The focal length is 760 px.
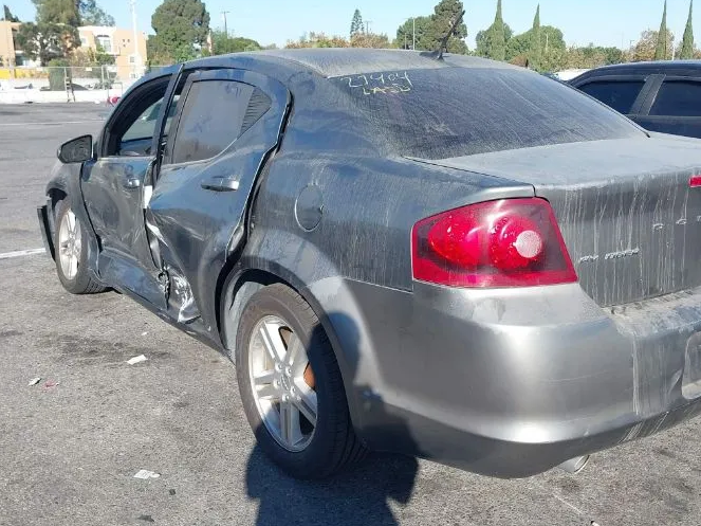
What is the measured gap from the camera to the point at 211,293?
11.1ft

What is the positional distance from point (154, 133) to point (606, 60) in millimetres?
69220

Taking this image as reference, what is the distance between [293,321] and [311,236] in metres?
0.32

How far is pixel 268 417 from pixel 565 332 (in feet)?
4.79

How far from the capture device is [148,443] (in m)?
3.35

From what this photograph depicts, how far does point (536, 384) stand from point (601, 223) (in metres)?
0.57

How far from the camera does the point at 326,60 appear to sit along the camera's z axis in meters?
3.36

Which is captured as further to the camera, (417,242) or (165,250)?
(165,250)

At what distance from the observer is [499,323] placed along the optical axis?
2197 mm

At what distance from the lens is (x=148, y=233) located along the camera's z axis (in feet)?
13.1

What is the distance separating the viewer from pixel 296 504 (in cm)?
287

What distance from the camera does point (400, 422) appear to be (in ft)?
8.13

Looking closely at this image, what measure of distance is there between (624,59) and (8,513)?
6211 centimetres

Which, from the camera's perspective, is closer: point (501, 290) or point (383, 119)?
point (501, 290)

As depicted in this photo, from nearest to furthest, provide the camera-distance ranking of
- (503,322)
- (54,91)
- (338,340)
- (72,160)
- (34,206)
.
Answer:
(503,322), (338,340), (72,160), (34,206), (54,91)

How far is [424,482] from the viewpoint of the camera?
2982 millimetres

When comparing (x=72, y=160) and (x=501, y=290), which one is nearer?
(x=501, y=290)

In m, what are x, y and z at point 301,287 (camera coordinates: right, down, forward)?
(-0.17, 0.09, 2.77)

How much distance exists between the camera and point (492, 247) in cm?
224

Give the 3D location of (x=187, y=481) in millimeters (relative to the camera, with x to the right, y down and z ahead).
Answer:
(-641, 859, 3036)

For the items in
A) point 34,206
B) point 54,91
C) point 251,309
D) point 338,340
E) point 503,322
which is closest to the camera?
point 503,322

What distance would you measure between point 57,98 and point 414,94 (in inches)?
1911

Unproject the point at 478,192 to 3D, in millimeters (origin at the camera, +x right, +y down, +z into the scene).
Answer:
(381, -211, 2260)
